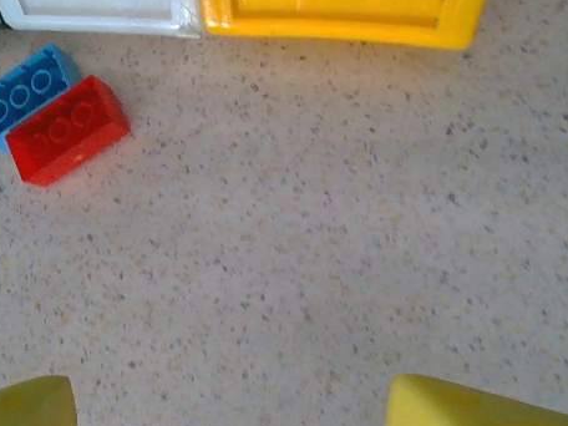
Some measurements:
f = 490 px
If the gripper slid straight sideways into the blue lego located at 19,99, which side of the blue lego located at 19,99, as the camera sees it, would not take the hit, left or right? left
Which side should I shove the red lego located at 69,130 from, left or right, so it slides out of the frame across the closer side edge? right
